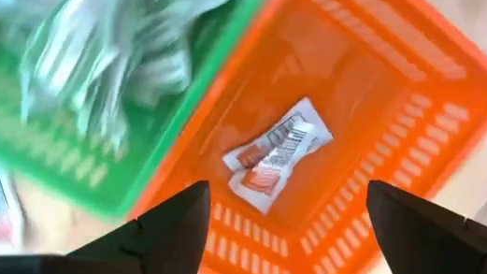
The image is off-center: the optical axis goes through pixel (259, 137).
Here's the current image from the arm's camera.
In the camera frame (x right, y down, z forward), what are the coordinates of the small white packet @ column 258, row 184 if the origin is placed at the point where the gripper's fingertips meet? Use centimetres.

(-1.1, 0.9, 7.6)

